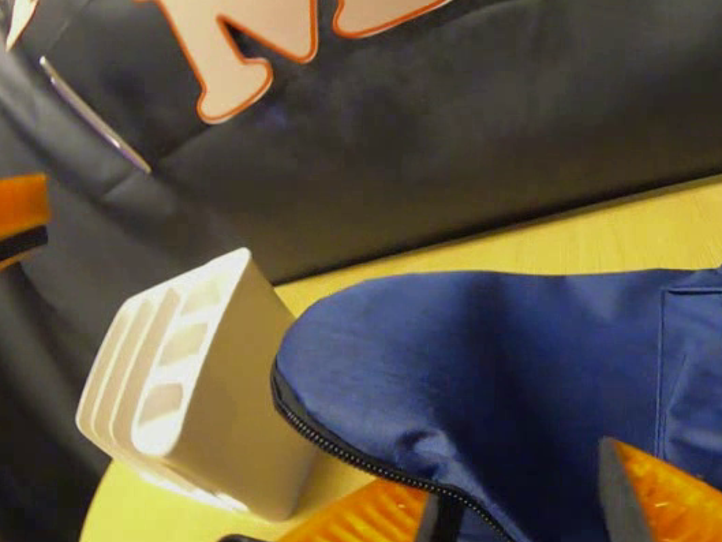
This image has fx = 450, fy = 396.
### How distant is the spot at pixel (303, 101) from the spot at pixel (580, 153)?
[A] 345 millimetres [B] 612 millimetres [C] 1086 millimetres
A

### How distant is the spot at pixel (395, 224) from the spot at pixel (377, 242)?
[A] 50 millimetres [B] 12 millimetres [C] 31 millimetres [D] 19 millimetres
A

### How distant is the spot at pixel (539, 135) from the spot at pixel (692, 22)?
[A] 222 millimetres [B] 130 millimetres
A

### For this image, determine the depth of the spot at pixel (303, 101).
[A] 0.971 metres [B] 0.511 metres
B

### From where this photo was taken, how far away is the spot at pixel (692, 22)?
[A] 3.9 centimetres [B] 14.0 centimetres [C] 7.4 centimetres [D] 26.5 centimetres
D

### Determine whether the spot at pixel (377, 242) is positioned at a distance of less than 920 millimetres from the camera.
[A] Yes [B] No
A

